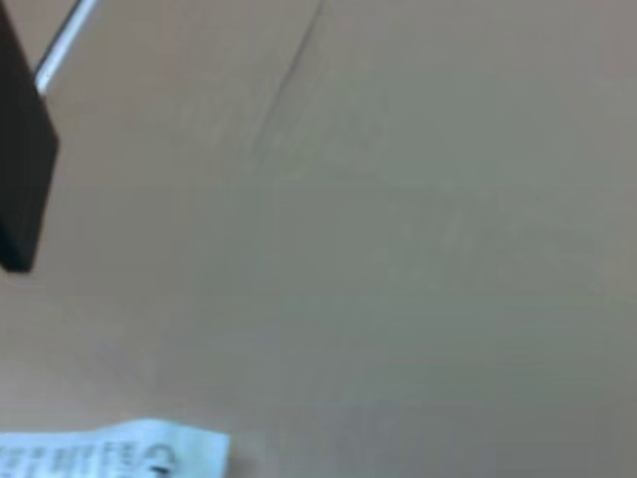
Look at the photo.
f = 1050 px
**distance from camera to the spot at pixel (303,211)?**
32.6cm

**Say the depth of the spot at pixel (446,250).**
31.6cm

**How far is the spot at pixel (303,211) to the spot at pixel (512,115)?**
7.5cm

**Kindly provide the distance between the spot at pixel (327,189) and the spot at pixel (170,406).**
8.3cm

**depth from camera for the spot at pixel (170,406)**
29.7cm

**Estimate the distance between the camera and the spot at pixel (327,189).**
32.9cm

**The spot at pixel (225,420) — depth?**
29.3cm

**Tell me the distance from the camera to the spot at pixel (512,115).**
33.9cm

